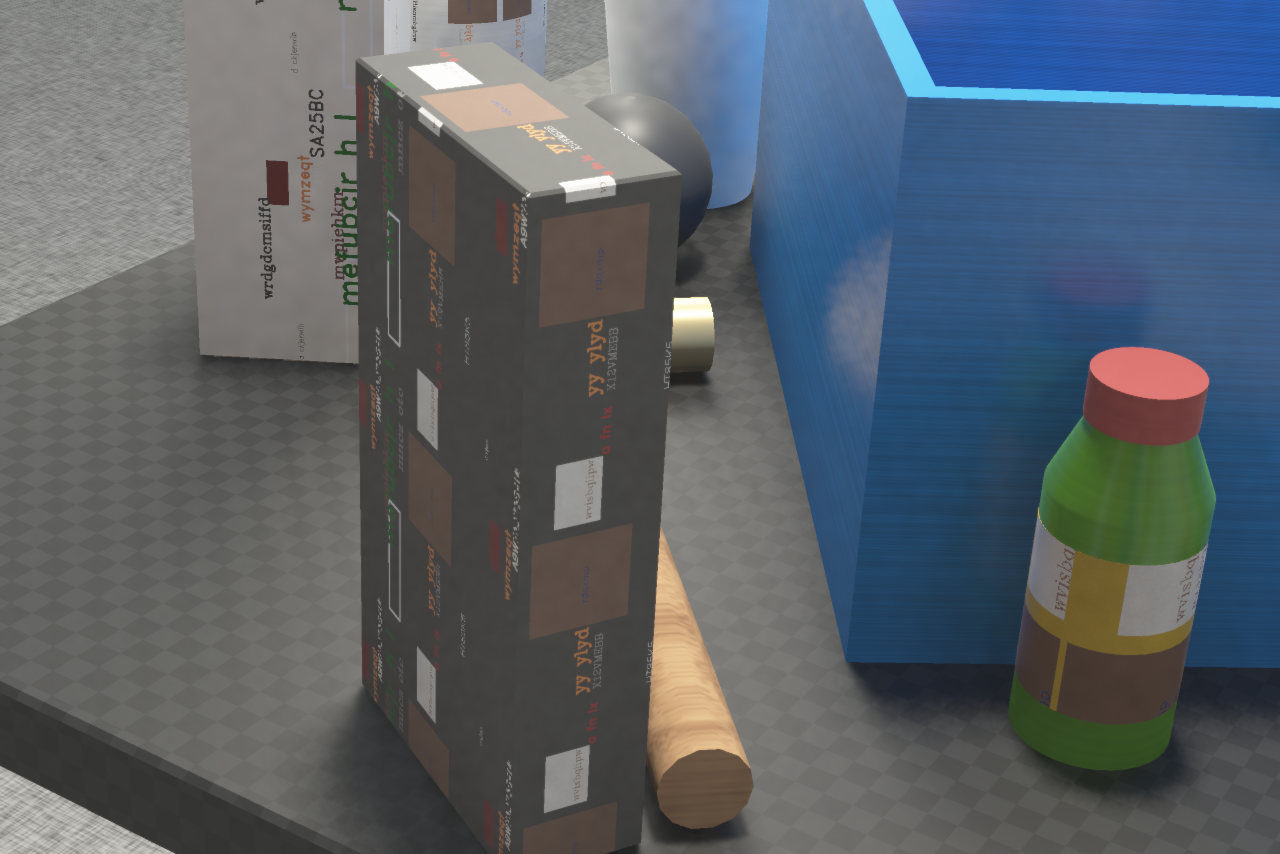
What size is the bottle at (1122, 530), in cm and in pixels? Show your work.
Actual size ≈ 11.4 cm
Edges: (1083, 767), (1152, 349)
Size in pixels = √((1152 - 1083)² + (767 - 349)²) = 424 px
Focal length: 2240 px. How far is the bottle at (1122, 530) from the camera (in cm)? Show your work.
Depth = focal length × actual size / size in pixels = 2240 × 11.4 / 424 = 60.2 cm
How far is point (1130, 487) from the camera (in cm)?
56.5
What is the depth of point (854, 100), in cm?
64.5
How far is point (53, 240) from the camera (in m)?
2.989
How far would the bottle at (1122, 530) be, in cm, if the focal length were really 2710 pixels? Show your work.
Depth = focal length × actual size / size in pixels = 2710 × 11.4 / 424 = 72.9 cm
